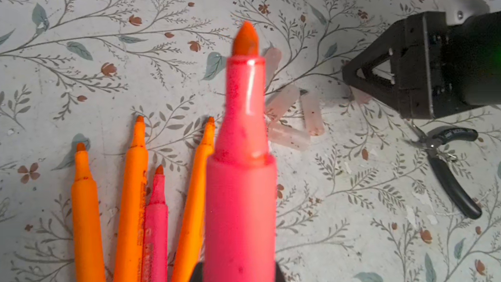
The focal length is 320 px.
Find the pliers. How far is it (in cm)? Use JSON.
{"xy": [445, 134], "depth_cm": 32.9}
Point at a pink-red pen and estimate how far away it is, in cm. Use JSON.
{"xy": [238, 271], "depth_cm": 5.8}
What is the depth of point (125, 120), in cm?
23.6
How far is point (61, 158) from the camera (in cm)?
21.1
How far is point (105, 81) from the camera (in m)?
0.24
